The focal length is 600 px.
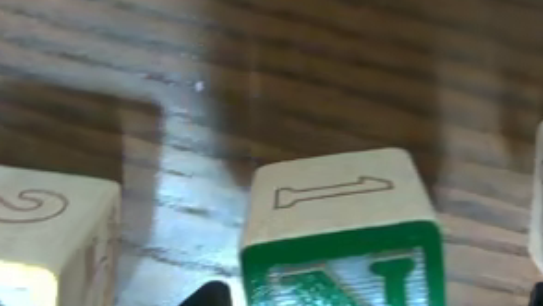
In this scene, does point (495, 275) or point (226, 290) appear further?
point (495, 275)

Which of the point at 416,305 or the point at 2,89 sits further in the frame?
the point at 2,89

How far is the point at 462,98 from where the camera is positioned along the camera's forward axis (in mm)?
109

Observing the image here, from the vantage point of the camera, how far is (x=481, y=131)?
0.363 feet

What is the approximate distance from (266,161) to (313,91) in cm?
1.6

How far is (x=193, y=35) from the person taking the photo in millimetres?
108

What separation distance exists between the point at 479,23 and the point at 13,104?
8.4 centimetres

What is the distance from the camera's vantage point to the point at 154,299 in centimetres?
12.7

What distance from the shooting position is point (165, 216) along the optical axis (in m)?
0.120

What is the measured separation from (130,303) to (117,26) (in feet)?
0.180

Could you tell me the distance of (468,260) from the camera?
0.120 meters

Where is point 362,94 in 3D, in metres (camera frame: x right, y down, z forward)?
(0.017, -0.011, 0.110)

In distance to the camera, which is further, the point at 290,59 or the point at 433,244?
the point at 290,59

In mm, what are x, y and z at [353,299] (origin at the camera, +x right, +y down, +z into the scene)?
(12, 21, 89)

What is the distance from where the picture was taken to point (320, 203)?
9.4cm

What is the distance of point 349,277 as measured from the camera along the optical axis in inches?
3.46

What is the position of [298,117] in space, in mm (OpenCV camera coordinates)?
(5, -7, 112)

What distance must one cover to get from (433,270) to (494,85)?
40 millimetres

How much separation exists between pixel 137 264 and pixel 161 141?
0.026 meters

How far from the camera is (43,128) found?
0.116 meters
